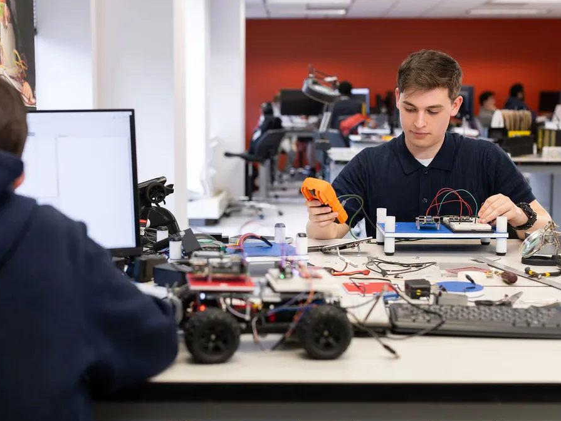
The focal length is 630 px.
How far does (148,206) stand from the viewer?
1.68m

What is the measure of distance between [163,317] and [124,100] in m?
2.39

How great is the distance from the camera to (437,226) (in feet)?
5.77

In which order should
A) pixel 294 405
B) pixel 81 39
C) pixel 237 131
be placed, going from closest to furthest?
pixel 294 405, pixel 81 39, pixel 237 131

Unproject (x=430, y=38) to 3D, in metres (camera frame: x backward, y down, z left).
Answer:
(-11.62, -3.14, -2.73)

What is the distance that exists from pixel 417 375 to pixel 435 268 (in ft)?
2.25

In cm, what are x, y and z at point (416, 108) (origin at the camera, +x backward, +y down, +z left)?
(-201, -32, -43)

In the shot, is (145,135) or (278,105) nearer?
(145,135)

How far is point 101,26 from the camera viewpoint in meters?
3.12

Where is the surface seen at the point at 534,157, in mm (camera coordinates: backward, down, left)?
(-4374, -360, -1734)

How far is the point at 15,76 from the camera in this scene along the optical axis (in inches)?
93.2

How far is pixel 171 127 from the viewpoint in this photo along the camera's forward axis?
3.24 m

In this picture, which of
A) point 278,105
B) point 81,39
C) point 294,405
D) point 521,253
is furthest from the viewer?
point 278,105

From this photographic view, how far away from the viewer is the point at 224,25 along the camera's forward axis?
7.40 metres

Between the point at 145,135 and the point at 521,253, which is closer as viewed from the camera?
the point at 521,253

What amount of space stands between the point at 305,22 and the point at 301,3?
190cm

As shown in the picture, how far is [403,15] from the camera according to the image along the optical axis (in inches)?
446

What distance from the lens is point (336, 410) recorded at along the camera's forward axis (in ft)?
3.17

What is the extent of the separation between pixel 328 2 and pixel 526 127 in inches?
220

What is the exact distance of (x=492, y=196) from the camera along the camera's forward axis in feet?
5.96

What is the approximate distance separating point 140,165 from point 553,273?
2.21m

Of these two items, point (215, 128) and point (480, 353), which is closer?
point (480, 353)

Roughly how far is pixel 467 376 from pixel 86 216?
0.85m
